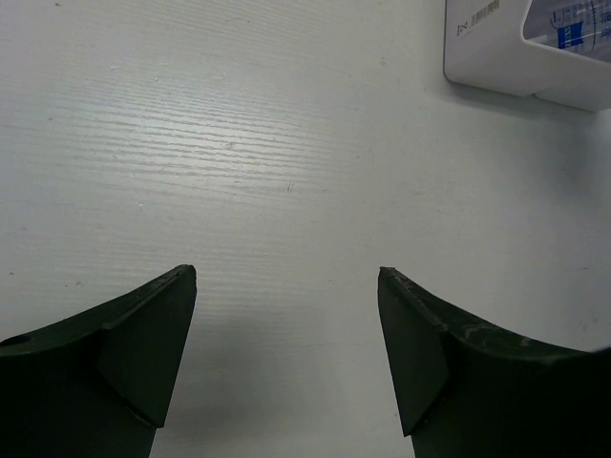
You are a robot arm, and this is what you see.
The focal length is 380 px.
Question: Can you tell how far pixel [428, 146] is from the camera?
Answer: About 296mm.

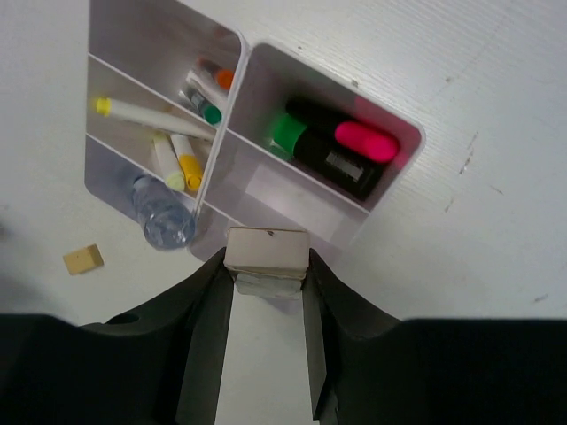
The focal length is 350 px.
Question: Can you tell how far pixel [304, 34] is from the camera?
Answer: About 288mm.

